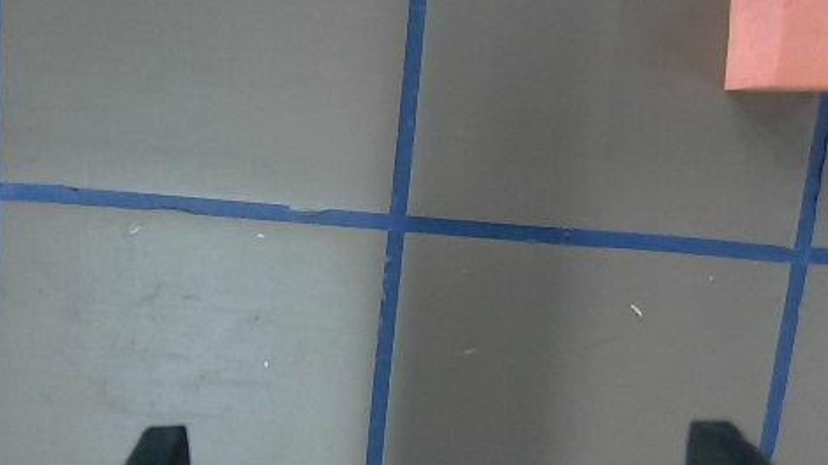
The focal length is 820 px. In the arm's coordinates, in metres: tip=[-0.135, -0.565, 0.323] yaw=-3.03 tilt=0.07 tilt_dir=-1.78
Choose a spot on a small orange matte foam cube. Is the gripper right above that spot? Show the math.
Small orange matte foam cube: at (811, 16)
Going straight down, the gripper lands at: (397, 231)
Offset right in the picture ~ 0.205 m
Offset up in the picture ~ 0.113 m
Picture right, in the arm's axes = (cos(yaw), sin(yaw)) = (cos(-3.03), sin(-3.03)) = (-0.994, -0.111)
Picture up, in the arm's axes = (-sin(yaw), cos(yaw)) = (0.111, -0.994)
Move = offset right * picture right + offset up * picture up = 0.205 * (-0.994, -0.111) + 0.113 * (0.111, -0.994) = (-0.191, -0.135) m
Goal = tip + move = (-0.135, -0.565) + (-0.191, -0.135) = (-0.326, -0.700) m
Length of the move = sqrt((-0.191)**2 + (-0.135)**2) = 0.234 m
Lined up (within 0.02 m)? 0.234 >= 0.02, so no
